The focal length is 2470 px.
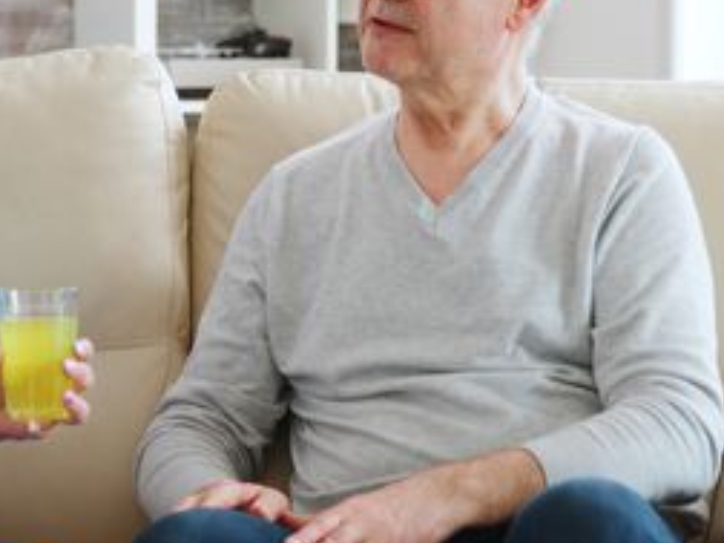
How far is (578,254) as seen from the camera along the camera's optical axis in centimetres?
248

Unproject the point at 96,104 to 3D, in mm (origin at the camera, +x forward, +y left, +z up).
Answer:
(2736, 295, 185)

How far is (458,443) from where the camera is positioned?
2440mm

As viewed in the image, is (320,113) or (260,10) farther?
(260,10)

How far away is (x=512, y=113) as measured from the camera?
2.60 m

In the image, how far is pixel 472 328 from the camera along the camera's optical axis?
2477 millimetres

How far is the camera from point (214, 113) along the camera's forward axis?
277 cm

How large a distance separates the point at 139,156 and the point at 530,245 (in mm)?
493

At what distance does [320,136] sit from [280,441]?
1.13 feet

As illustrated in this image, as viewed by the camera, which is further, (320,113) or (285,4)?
(285,4)

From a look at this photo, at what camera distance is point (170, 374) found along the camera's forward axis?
8.92 feet

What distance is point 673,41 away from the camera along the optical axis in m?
4.69

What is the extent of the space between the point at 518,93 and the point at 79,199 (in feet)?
1.62

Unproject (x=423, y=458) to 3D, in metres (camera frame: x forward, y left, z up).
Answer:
(2.44, -0.06, -0.18)

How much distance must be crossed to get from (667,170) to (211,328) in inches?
19.4

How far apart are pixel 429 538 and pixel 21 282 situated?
24.1 inches

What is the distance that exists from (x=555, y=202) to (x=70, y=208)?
21.4 inches

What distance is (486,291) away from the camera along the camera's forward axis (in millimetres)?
2480

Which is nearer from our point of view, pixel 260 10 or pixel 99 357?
pixel 99 357

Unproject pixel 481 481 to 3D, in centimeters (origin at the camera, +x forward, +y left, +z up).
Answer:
(232, -11, -19)

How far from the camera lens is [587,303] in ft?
8.13
